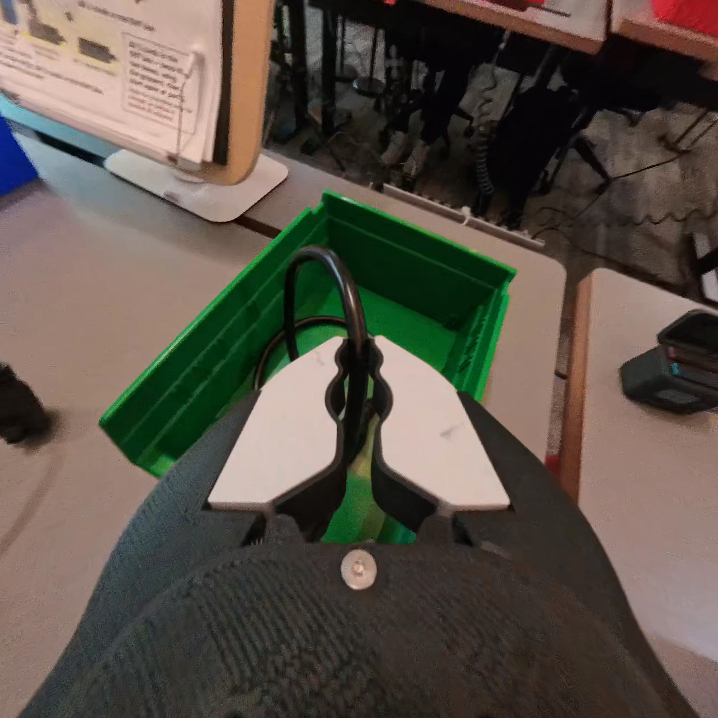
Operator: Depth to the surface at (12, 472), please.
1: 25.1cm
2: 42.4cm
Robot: 1
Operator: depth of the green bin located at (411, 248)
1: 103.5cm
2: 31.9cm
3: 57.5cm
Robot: 2
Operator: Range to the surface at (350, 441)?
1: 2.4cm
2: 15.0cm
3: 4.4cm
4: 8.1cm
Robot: 2
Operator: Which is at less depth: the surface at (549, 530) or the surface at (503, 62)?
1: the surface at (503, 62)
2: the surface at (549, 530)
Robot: 2
